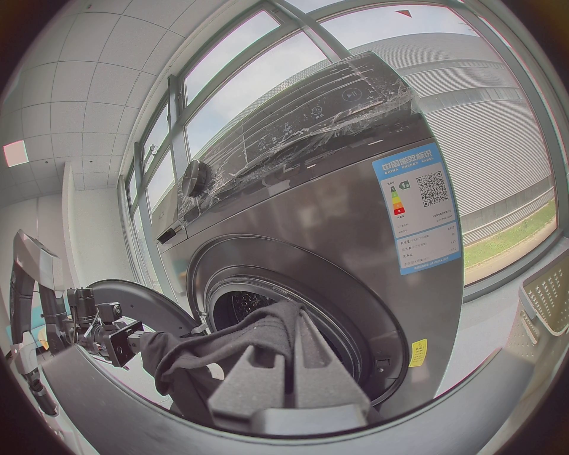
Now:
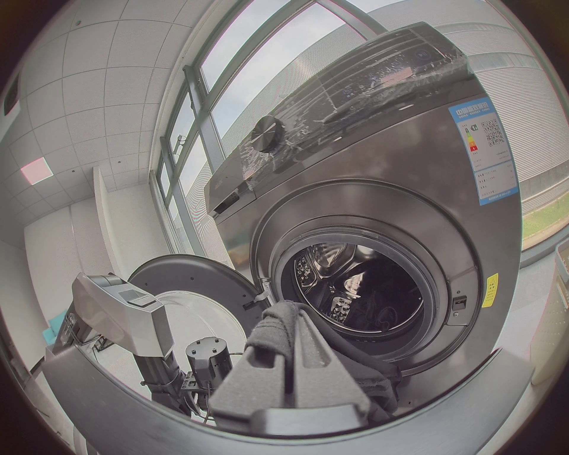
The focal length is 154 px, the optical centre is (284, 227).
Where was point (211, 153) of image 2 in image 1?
[179, 171]
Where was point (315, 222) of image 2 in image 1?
[235, 270]
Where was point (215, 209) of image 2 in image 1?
[158, 238]
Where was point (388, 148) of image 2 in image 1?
[294, 209]
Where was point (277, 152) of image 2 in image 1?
[201, 199]
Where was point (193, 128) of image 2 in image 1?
[166, 140]
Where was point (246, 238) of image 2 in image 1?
[183, 273]
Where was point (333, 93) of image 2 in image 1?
[249, 144]
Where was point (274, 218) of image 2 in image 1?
[203, 259]
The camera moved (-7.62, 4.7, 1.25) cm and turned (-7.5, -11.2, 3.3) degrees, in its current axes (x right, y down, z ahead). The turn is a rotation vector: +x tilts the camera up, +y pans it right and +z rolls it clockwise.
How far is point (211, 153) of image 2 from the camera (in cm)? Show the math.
In image 1: (179, 171)
Lens distortion: too large to triangulate
Depth by eye ≈ 126.3 cm
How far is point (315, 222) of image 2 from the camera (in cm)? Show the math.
In image 1: (235, 270)
Lens distortion: small
Without the rotation = (235, 270) rotated by (7.5, 11.2, -3.3) degrees = (269, 249)
Parallax in x = 269 − 315 = -46 px
Pixels from centre = 269 − 284 = -15 px
Depth = (focal length × move right − pixels from centre × move ahead) ÷ parallax = (154 × (-7.62) − (-15) × 1.25) ÷ (-46) = (-1173.48 − (-18.75)) ÷ (-46) = -1154.73 ÷ (-46) = 25.1 cm
